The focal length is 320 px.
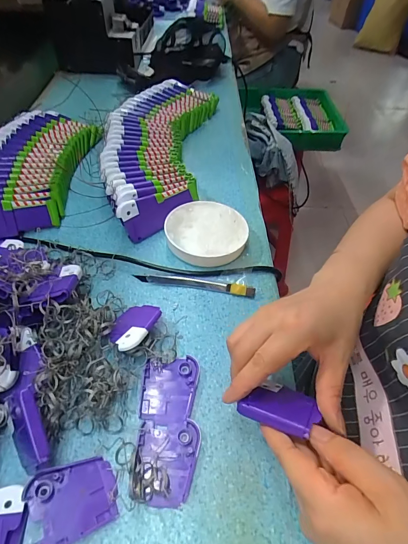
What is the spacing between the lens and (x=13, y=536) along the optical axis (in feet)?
0.738

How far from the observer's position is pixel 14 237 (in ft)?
1.360

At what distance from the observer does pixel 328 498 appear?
7.57 inches

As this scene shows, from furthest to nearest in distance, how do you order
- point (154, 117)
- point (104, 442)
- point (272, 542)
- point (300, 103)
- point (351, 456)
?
point (300, 103) → point (154, 117) → point (104, 442) → point (272, 542) → point (351, 456)

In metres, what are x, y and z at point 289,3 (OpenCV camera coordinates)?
(0.292, -0.913, 1.097)

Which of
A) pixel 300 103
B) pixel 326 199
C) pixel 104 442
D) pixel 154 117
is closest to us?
pixel 104 442

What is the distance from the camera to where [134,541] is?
236 millimetres

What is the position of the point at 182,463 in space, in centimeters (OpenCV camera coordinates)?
(-1.8, 15.8, 26.7)

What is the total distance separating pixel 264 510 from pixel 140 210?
33.7 centimetres

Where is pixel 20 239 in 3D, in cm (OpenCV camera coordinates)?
(-23.5, -4.1, 41.3)

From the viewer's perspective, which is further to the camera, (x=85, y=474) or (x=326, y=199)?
(x=326, y=199)

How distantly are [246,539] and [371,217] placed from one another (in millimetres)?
345

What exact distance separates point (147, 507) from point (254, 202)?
0.398 m

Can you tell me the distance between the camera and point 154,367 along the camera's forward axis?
31.6cm

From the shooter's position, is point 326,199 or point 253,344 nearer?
point 253,344

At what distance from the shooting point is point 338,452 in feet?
0.705

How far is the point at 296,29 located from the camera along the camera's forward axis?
1.245 meters

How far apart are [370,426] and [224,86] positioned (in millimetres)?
781

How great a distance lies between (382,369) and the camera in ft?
0.925

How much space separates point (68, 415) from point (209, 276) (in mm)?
207

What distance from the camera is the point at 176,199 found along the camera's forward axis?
442mm

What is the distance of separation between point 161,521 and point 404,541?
163 mm

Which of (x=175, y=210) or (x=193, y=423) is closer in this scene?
(x=193, y=423)
